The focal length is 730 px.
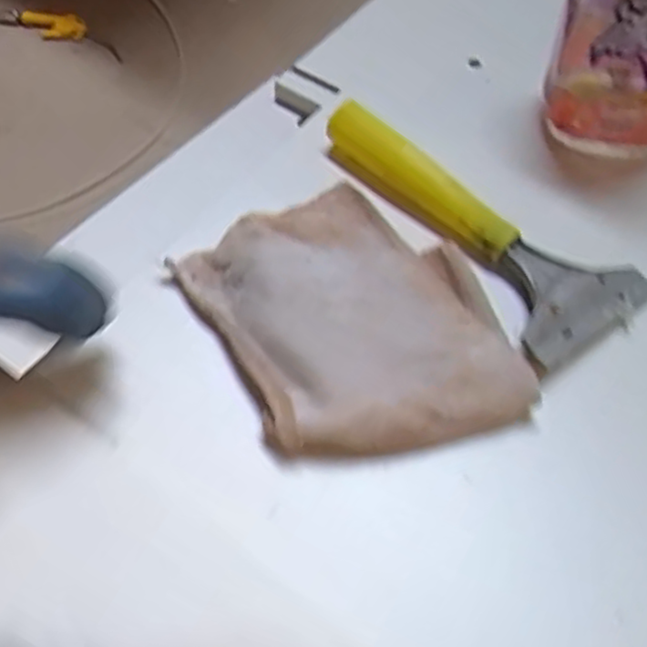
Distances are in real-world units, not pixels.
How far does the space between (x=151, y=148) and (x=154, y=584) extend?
3.821 feet

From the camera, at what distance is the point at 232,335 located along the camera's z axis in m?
0.381

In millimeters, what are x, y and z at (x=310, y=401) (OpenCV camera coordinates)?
(-6, 38, 356)

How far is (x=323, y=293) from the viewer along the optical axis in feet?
1.301

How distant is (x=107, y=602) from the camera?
30.0 cm

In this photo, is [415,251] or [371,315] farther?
[415,251]

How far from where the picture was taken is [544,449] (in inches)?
14.48

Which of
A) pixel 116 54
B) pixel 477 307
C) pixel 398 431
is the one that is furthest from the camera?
pixel 116 54

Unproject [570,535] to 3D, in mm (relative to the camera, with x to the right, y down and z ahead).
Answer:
(114, 98, 341)

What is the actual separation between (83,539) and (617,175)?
39.2 cm

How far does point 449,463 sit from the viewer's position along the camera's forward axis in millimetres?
365

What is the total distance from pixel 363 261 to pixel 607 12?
202 mm

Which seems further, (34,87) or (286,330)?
(34,87)

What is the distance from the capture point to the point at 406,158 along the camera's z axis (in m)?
0.447

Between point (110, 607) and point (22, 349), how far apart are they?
0.384 ft

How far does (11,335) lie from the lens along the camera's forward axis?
0.316 meters

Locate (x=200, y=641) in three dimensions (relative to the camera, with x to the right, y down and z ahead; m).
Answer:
(-0.049, 0.126, 0.292)

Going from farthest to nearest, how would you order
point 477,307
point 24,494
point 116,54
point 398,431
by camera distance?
1. point 116,54
2. point 477,307
3. point 398,431
4. point 24,494

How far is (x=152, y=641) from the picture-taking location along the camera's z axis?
29.1 cm

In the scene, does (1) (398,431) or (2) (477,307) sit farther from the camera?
(2) (477,307)

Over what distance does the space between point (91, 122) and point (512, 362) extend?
48.90 inches

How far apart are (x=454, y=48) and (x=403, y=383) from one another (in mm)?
1003

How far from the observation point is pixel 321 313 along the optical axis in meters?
0.387
